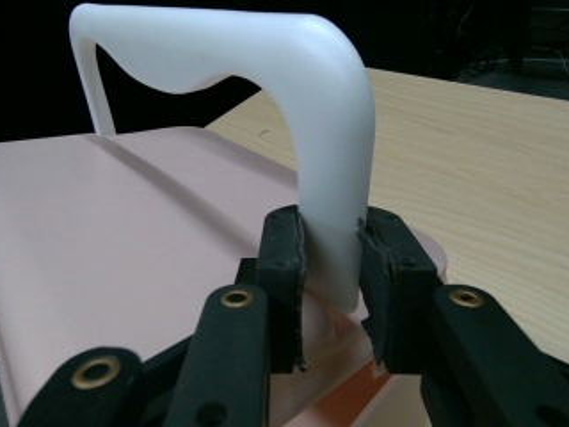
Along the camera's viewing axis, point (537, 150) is 0.401 m out.
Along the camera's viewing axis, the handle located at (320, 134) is 0.082 m out.
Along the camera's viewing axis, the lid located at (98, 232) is 0.136 m out.
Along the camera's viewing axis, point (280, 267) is 0.071 m out.
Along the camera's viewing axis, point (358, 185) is 0.086 m out.
